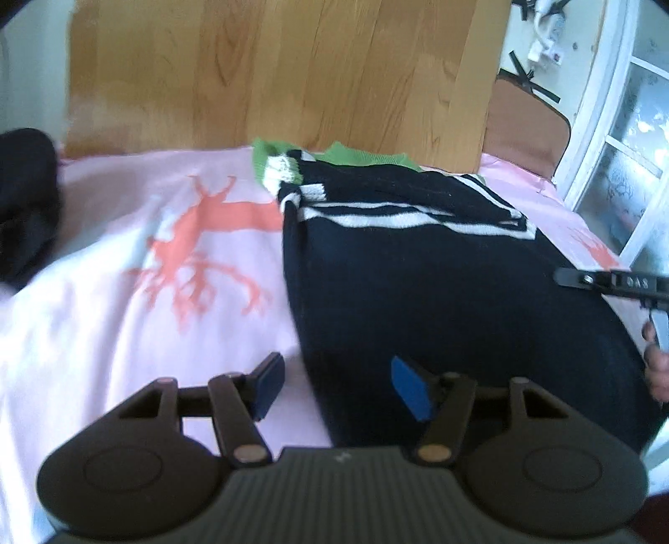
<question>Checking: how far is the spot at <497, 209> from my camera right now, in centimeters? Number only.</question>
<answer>37.7</answer>
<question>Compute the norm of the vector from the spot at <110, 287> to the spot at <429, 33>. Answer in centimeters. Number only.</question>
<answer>56.8</answer>
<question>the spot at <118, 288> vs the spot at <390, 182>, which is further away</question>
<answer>spot at <390, 182></answer>
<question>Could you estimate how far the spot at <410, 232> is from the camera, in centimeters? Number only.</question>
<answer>28.5</answer>
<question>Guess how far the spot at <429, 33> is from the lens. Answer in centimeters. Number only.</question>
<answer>38.1</answer>
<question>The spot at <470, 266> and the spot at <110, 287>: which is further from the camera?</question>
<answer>spot at <470, 266></answer>
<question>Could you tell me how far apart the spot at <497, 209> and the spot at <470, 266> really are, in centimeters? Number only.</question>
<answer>17.2</answer>
